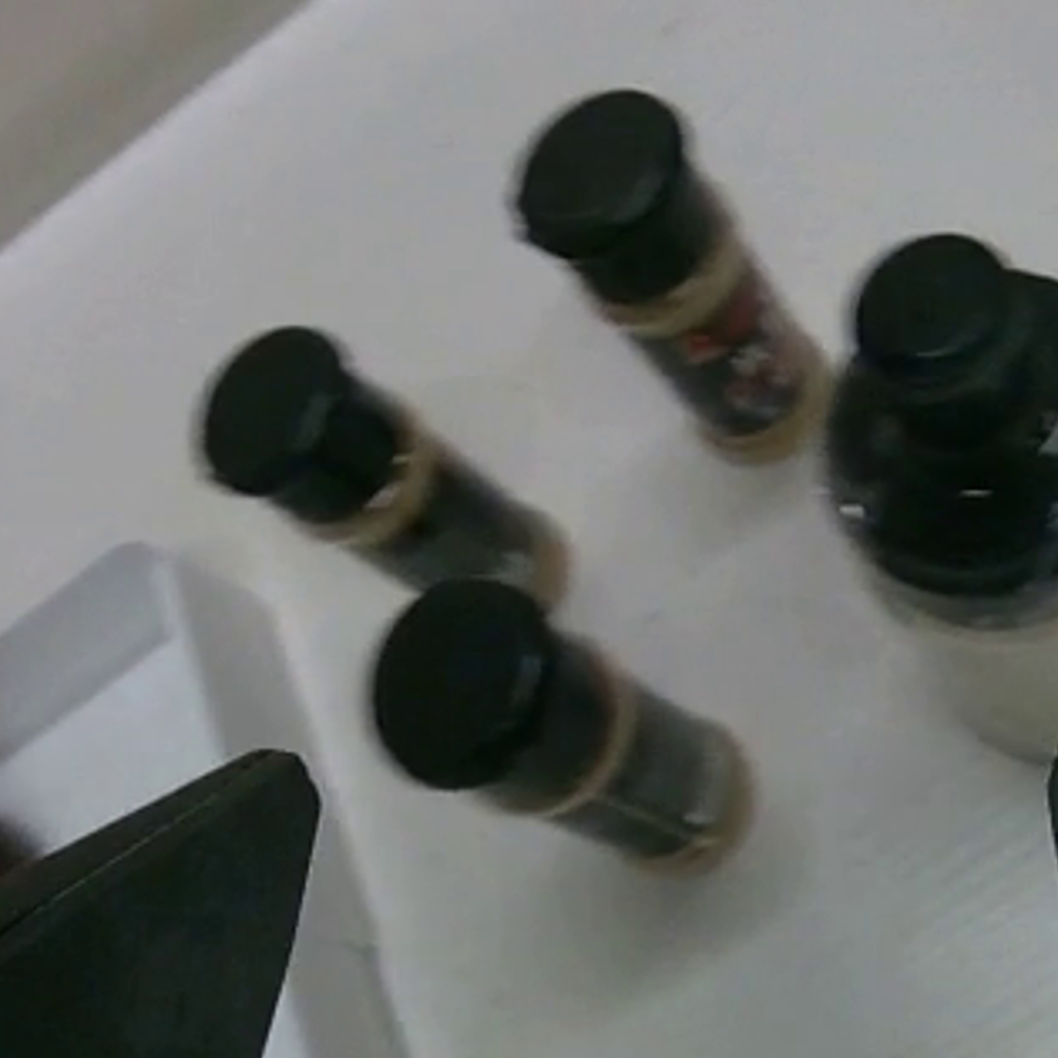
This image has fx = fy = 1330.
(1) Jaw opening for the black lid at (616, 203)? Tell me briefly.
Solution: 4 cm wide.
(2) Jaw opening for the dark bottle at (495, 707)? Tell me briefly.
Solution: 3 cm wide.
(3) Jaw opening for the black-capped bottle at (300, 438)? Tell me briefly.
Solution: 3 cm wide.
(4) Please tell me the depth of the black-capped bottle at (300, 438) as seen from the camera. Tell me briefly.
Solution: Approximately 28 cm.
